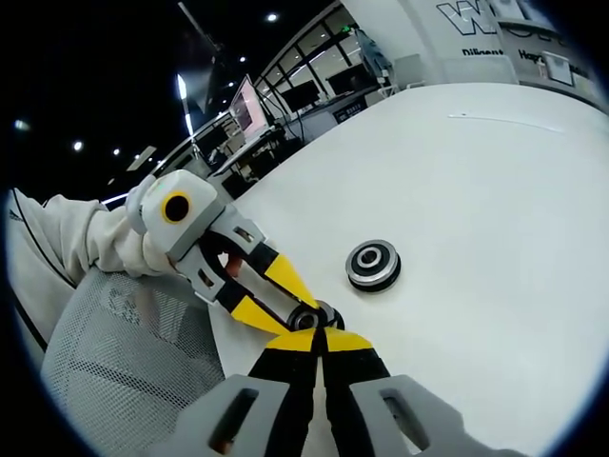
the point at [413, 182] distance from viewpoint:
9 inches
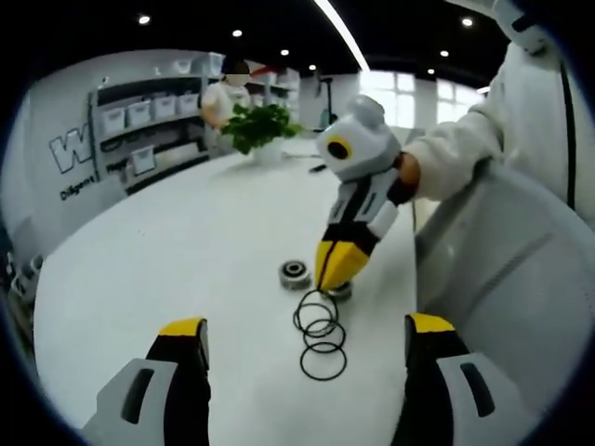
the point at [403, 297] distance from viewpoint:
9 inches
